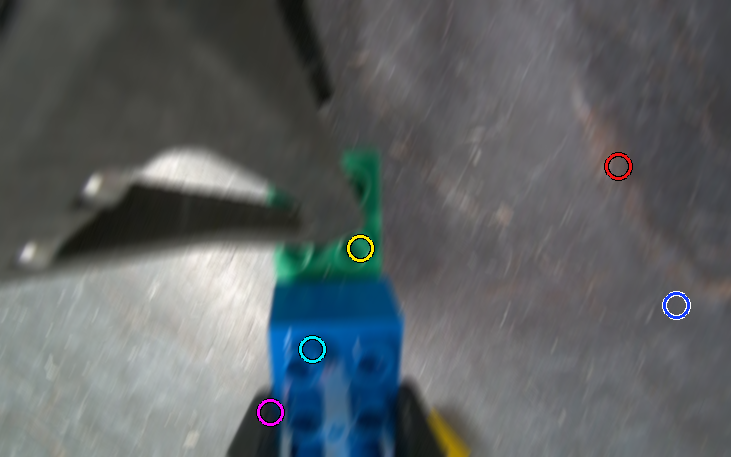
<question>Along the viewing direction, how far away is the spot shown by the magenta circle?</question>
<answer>about 8.4 cm</answer>
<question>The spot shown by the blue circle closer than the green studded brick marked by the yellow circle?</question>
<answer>no</answer>
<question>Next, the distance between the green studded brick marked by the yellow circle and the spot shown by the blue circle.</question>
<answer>about 13.9 cm</answer>
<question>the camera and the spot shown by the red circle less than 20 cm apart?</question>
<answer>yes</answer>
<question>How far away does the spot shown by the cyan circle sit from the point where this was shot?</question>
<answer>about 8.0 cm</answer>
